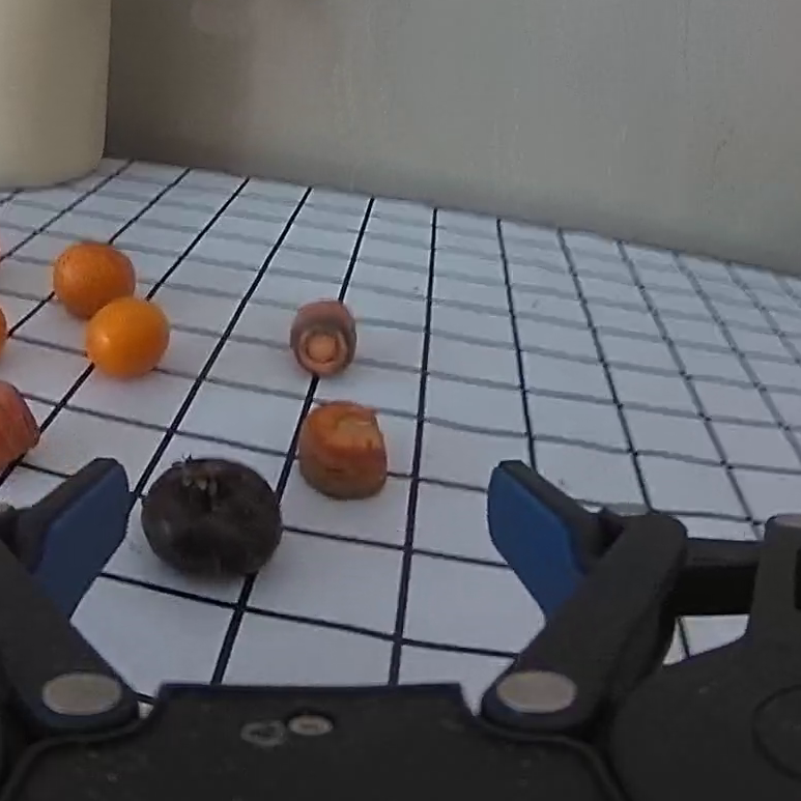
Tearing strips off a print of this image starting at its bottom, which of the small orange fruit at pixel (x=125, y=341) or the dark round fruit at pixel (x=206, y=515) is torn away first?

The dark round fruit

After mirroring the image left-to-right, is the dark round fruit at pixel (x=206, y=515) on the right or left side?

Right

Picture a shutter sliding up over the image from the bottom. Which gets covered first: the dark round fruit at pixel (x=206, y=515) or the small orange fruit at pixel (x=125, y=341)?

The dark round fruit

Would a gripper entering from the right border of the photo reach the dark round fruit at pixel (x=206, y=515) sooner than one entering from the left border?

No

